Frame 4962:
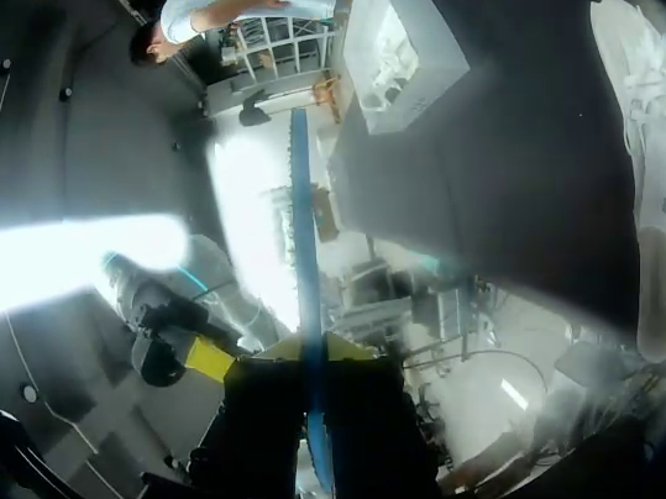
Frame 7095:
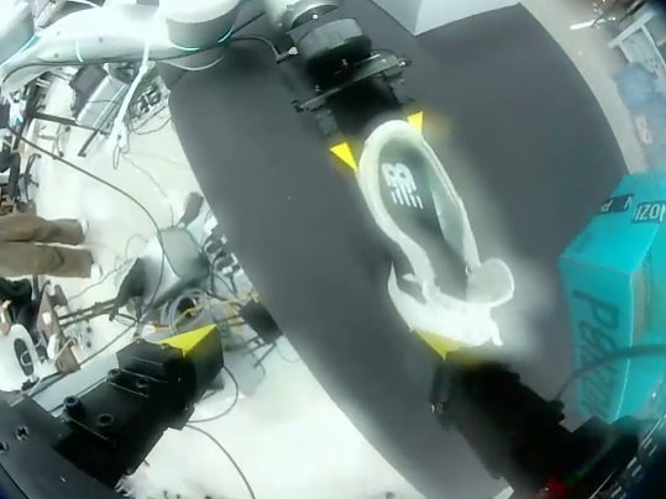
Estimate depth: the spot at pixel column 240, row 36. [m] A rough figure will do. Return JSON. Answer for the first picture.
{"value_m": 2.6}
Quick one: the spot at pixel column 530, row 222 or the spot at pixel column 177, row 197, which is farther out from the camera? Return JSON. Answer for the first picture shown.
{"value": "spot at pixel column 177, row 197"}
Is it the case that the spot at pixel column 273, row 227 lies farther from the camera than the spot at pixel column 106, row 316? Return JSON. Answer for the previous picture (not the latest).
{"value": false}
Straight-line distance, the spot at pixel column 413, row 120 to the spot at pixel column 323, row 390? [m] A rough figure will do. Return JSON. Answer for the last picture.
{"value_m": 1.3}
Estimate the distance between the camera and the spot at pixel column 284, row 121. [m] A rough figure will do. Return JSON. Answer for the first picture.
{"value_m": 4.4}
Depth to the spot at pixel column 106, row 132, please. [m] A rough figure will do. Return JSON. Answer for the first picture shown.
{"value_m": 2.0}
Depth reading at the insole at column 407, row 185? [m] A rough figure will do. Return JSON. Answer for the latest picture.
{"value_m": 0.3}
